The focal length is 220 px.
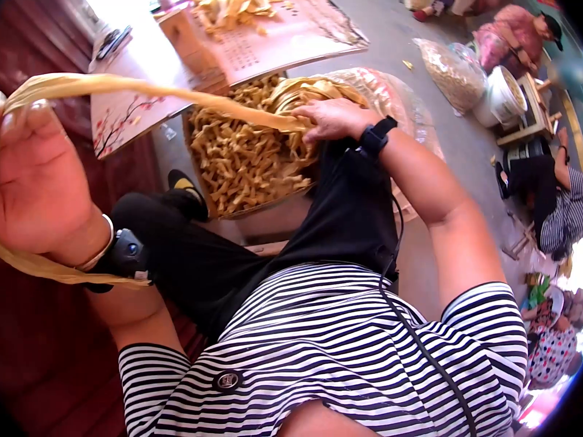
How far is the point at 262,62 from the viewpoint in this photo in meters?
0.323

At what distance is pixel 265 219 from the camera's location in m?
0.812

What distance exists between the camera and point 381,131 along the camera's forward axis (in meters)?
0.282

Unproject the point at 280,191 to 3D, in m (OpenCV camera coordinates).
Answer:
(-0.027, -0.069, 0.571)

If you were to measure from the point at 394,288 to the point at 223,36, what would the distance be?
22.84 inches

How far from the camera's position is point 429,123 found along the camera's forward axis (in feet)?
1.832

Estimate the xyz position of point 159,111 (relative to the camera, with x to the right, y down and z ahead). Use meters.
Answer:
(-0.228, -0.184, 0.305)

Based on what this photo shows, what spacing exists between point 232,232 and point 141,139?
51.5 cm

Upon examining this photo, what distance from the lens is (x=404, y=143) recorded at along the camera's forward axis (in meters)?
0.269

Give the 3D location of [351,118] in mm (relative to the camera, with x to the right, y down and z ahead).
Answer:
(94, -152, 309)

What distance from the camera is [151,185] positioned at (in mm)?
721

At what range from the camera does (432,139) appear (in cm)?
57.0

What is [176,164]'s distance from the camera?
2.647 feet

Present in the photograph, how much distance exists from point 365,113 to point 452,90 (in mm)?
1064

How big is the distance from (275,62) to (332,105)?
0.423ft

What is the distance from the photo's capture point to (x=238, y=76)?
0.314 meters
